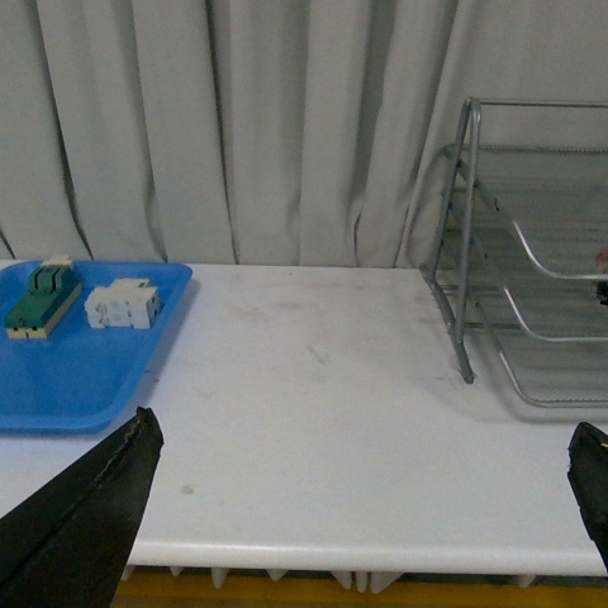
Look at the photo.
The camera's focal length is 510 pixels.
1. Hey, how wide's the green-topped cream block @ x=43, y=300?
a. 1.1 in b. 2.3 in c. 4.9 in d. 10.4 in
b
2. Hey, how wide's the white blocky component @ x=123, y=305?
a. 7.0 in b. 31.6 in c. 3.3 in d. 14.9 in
c
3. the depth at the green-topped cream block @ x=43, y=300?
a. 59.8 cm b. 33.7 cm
a
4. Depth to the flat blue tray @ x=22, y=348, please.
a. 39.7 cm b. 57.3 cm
b
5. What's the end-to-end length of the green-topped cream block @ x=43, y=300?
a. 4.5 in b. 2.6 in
a
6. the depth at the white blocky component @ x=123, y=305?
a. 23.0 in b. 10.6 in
a
